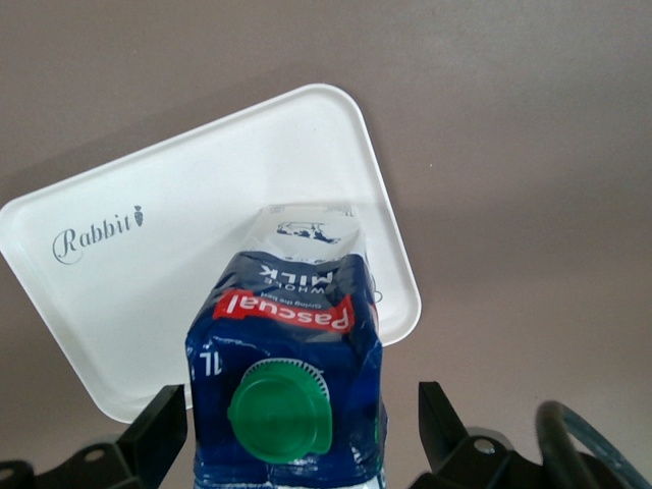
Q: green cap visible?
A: Yes.
